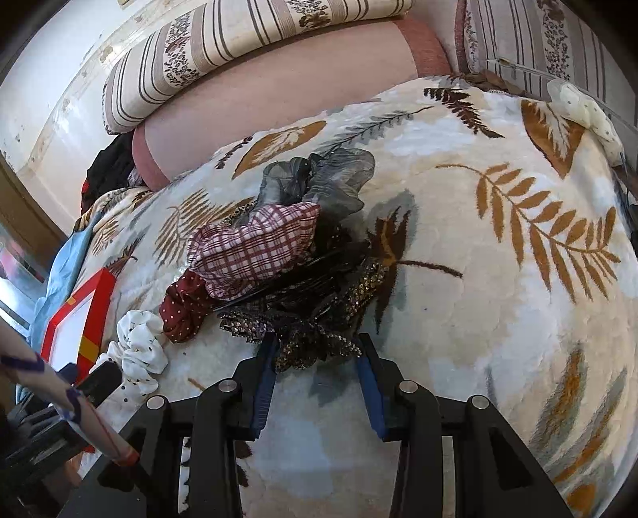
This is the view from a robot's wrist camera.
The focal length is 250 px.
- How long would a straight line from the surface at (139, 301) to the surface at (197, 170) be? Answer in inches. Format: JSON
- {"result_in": 11.9}
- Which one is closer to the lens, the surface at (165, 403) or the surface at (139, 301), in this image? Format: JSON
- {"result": "surface at (165, 403)"}
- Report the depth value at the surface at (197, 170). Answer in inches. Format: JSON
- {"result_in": 16.8}
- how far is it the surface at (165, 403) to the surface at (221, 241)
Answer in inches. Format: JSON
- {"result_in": 3.0}
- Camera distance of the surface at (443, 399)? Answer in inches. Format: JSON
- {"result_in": 2.8}
